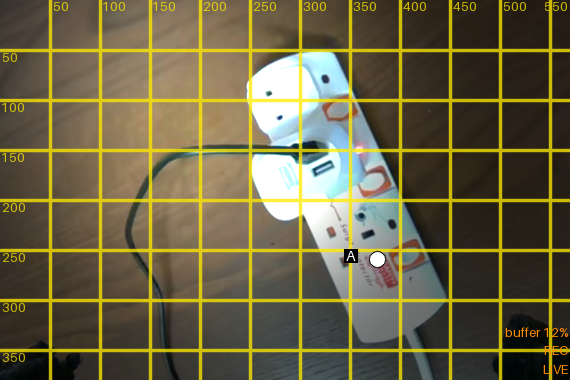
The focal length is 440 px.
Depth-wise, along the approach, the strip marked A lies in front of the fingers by 7.2 in.
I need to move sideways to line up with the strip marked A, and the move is 3.0 in to the right.
